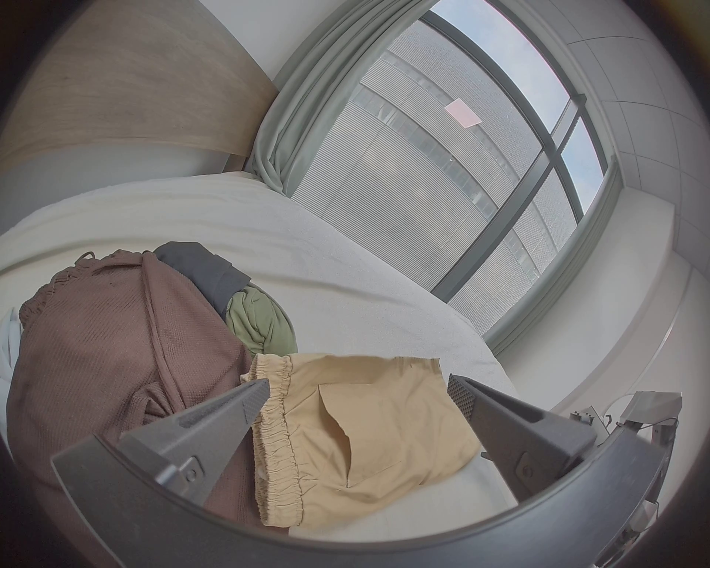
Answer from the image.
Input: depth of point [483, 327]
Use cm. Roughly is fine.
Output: That's 161 centimeters.
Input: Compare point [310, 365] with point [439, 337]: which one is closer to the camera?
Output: The nearer one is point [310, 365].
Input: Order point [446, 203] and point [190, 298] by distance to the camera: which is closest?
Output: Point [190, 298] is the nearer one.
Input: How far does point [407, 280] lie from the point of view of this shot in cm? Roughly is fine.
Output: Looks like 116 centimeters.
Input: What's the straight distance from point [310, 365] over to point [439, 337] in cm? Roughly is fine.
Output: 67 centimeters or so.
